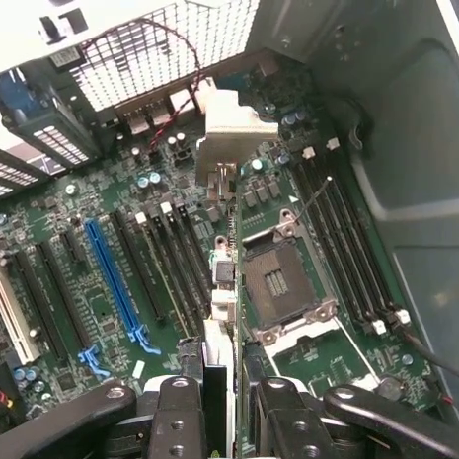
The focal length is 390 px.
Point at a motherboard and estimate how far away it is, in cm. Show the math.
Location: (95, 270)
Endpoints: (8, 365), (372, 225)
Size in pixels = √((372 - 8)² + (365 - 225)²) = 390 px
Physical size ≈ 30.9 cm
Distance from the camera = focal length · physical size / size in pixels = 390 · 30.9 / 390 = 30.9 cm
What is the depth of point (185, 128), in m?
0.302
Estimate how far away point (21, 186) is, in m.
0.288
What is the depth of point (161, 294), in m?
0.304
